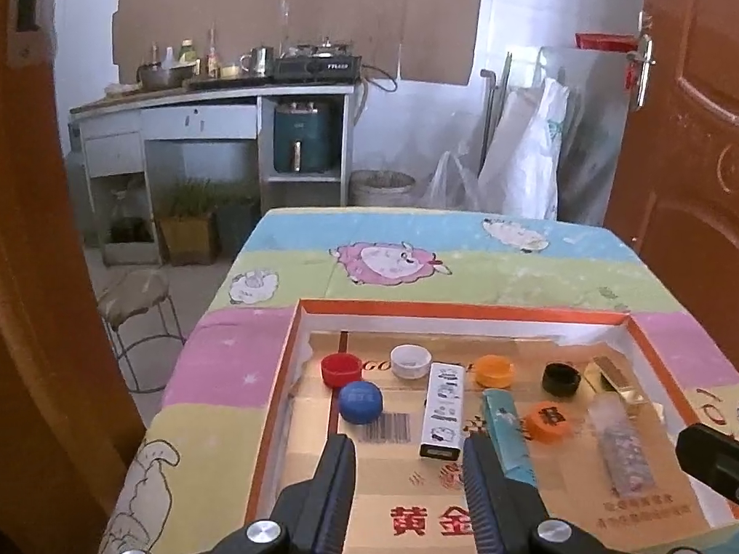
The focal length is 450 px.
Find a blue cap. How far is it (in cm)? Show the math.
Location: (362, 401)
Edges: (338, 402), (382, 402)
Apparent size = 382 - 338 = 44 px
Real size ≈ 2.9 cm
Depth = focal length × real size / apparent size = 450 × 2.9 / 44 = 29.7 cm
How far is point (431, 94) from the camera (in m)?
1.85
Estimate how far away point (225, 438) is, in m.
0.27
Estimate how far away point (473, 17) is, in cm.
166.7
